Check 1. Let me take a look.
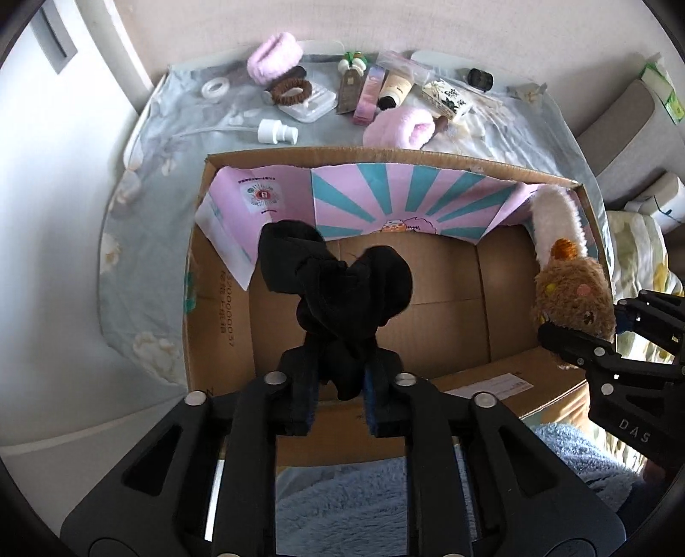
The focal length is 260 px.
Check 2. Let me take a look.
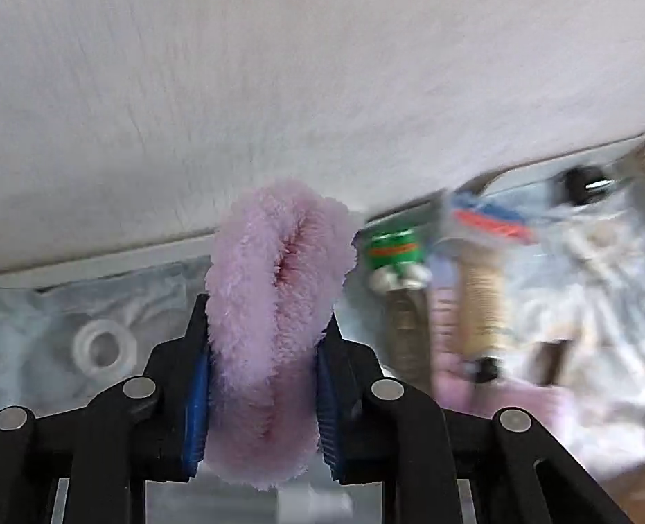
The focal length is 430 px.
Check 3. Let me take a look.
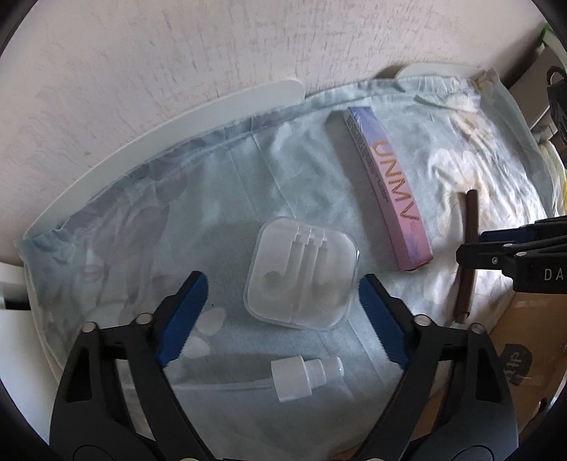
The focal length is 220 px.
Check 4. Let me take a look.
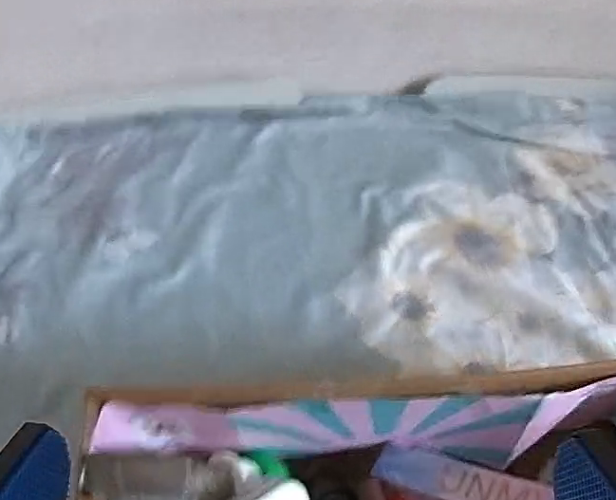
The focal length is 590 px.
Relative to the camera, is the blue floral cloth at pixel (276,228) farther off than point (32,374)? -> yes
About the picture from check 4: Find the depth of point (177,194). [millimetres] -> 446 mm
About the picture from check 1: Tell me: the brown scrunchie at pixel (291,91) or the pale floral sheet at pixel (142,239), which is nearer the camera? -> the pale floral sheet
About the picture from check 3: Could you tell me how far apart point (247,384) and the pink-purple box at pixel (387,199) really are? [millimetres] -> 156 mm
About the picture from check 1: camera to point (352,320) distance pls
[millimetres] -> 93 mm
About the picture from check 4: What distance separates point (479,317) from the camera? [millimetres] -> 397 mm
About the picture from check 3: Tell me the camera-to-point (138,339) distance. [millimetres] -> 61 mm
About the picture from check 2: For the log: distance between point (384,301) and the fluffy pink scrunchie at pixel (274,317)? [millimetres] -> 156 mm
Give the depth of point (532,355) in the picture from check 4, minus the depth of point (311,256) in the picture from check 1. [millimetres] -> 281 mm
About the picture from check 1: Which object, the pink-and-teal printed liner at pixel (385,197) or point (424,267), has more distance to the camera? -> point (424,267)
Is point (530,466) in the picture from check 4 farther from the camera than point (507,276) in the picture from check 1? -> yes
